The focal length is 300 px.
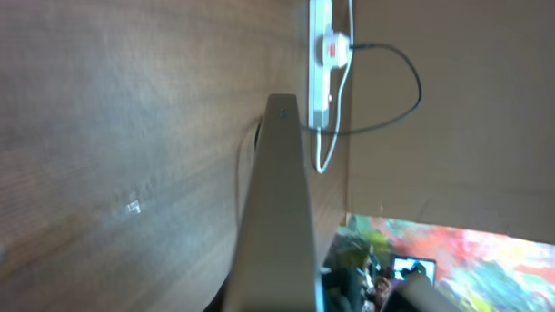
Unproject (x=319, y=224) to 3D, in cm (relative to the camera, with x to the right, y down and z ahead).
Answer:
(9.1, 15.0, 64.5)

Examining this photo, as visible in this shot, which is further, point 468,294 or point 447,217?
point 468,294

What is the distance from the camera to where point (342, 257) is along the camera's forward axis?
2.706 m

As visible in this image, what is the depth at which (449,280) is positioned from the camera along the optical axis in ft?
7.926

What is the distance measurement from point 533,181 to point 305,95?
0.672 meters

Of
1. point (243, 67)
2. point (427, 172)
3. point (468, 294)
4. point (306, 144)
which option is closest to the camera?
point (243, 67)

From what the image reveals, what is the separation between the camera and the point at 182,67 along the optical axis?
0.211 m

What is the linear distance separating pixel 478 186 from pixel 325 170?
1.504ft

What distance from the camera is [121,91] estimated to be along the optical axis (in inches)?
6.61

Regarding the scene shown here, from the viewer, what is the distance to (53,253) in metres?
0.141

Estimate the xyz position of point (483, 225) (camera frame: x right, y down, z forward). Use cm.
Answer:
(57.3, 19.3, 81.5)

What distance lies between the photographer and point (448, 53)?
72.8 cm

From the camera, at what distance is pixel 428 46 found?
74.0 centimetres

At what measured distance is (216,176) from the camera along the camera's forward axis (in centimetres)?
26.2

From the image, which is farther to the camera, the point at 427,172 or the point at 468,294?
the point at 468,294

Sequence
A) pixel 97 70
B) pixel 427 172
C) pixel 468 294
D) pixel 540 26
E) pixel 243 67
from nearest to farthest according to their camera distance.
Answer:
1. pixel 97 70
2. pixel 243 67
3. pixel 540 26
4. pixel 427 172
5. pixel 468 294

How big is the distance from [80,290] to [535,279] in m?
2.946

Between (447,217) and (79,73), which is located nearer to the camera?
(79,73)

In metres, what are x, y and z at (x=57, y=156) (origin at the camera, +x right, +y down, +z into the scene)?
(-0.106, 0.000, 0.139)

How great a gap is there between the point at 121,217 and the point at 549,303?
10.013ft

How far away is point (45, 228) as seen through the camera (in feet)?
0.449

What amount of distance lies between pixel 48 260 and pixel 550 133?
941mm

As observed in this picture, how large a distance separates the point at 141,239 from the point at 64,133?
0.273 ft
